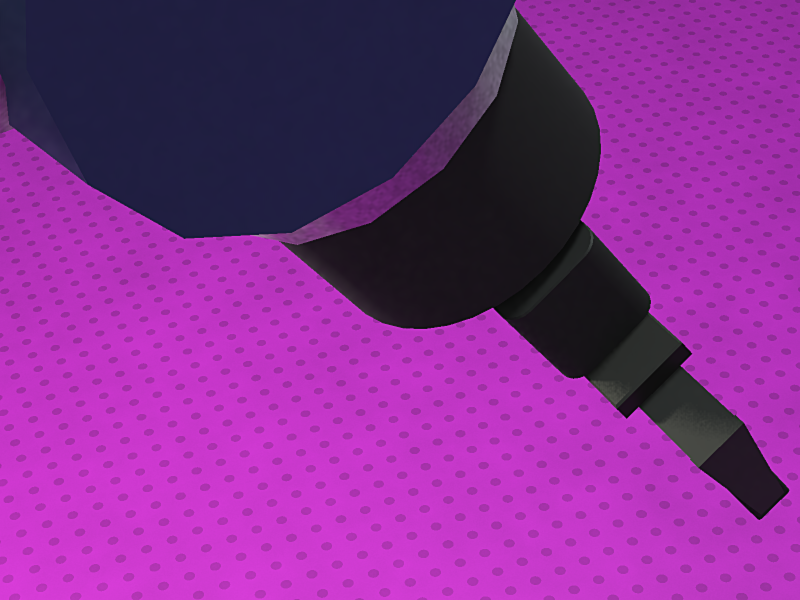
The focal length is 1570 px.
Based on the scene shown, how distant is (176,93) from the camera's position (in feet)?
0.758

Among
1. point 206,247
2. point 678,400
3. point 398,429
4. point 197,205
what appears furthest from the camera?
point 206,247

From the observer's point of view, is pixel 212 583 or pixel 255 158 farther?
pixel 212 583

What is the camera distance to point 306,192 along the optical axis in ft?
0.849

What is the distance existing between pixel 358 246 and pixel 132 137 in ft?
0.274

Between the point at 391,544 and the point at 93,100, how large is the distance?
2.219ft

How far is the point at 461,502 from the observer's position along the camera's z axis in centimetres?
89.8

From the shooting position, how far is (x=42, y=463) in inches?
37.13

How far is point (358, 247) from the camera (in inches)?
12.05

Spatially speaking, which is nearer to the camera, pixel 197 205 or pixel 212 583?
pixel 197 205

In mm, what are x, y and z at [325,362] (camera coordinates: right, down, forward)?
(-47, 40, 1000)

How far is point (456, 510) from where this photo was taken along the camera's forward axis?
894mm

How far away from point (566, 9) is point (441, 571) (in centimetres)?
63.2

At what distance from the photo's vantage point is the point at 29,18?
20.9 cm

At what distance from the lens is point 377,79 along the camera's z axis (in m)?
0.258

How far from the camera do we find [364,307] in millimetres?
335

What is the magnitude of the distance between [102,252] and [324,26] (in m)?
0.883

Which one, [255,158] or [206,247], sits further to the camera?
[206,247]

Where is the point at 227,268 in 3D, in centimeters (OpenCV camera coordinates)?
(-11.9, -2.2, 108.2)

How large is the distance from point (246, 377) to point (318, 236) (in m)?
0.702

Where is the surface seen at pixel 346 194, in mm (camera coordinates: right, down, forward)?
(-9, -18, 265)

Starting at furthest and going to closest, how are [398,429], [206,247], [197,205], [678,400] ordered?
[206,247] > [398,429] > [678,400] > [197,205]

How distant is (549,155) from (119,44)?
0.115 meters
